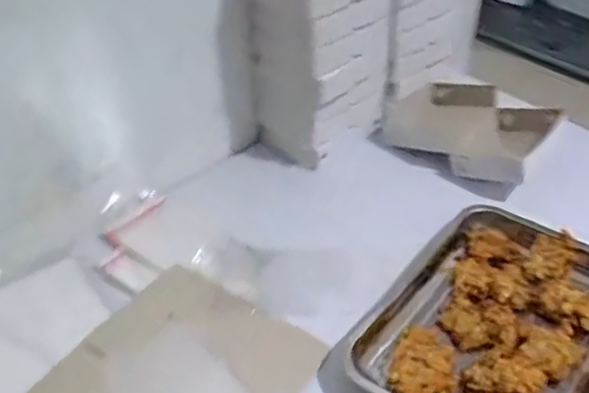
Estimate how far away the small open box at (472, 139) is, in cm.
103.4
